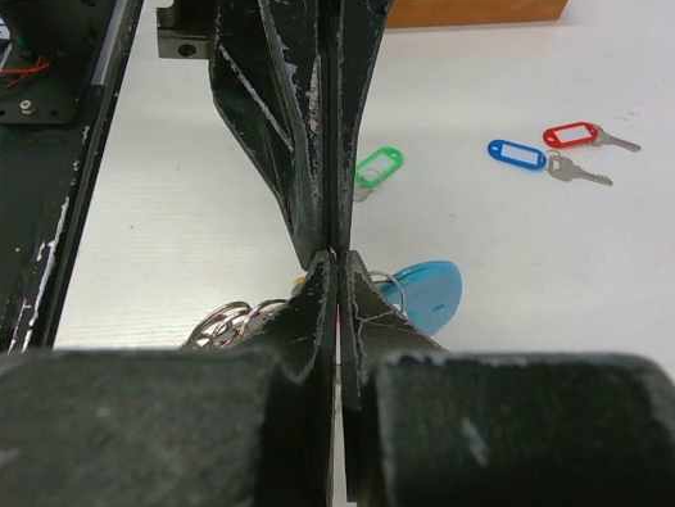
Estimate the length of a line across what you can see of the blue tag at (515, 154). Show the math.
Real size ≈ 4.8 cm
Edges: (488, 147), (545, 162)
Size in the image = √((545 - 488)² + (162 - 147)²) = 59 px
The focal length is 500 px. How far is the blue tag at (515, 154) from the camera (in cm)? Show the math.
Distance from the camera = focal length · real size / size in the image = 500 · 4.8 / 59 = 40.7 cm
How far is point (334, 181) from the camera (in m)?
0.145
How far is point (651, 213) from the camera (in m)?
0.393
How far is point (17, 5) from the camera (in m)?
0.373
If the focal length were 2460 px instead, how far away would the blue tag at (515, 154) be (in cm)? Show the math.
Distance from the camera = focal length · real size / size in the image = 2460 · 4.8 / 59 = 200.1 cm
